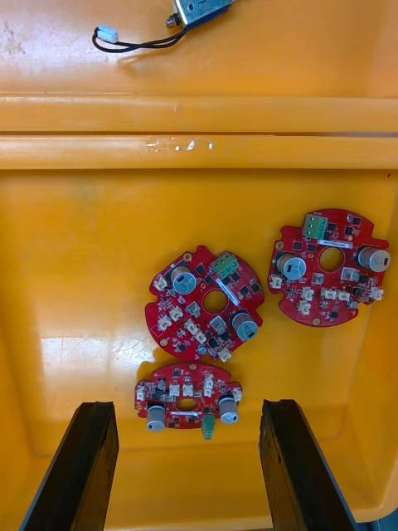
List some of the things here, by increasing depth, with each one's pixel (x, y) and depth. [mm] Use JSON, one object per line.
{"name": "yellow plastic bin", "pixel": [268, 114], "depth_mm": 149}
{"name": "red circuit board", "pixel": [321, 298], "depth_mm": 247}
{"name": "red circuit board", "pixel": [182, 325], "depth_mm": 247}
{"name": "red circuit board", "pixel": [191, 379], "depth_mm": 267}

